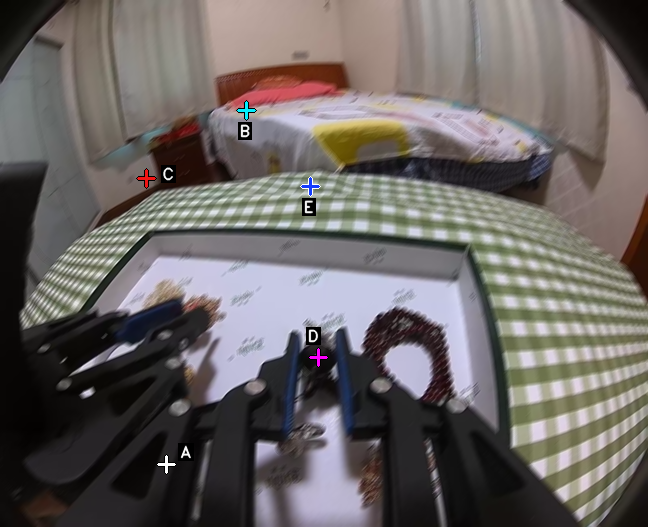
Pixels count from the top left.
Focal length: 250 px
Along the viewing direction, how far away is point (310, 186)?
Approx. 36.3 centimeters

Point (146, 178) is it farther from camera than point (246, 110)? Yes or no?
Yes

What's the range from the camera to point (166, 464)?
Approx. 3.9 centimeters

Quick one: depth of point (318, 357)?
Approx. 11.2 centimeters

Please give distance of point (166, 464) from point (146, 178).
Approx. 259.7 centimeters

